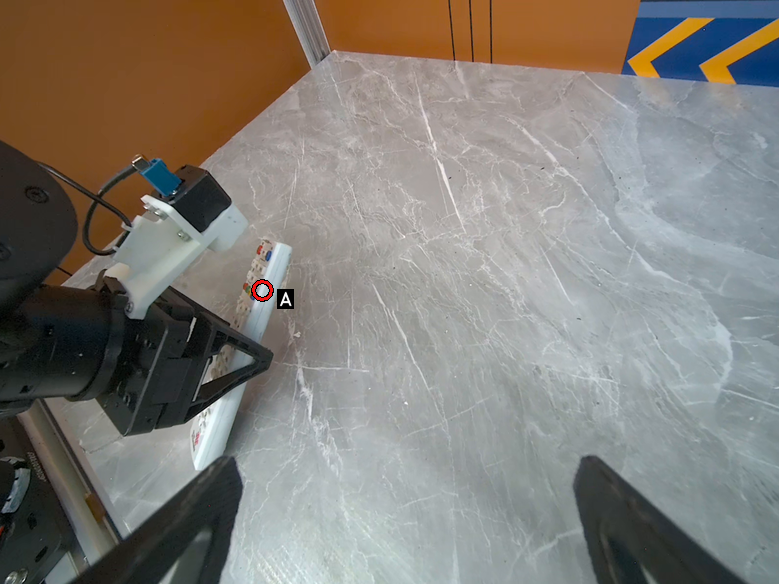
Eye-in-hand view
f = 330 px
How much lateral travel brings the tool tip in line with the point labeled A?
Left by 11.6 cm

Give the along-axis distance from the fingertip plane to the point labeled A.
17.3 cm

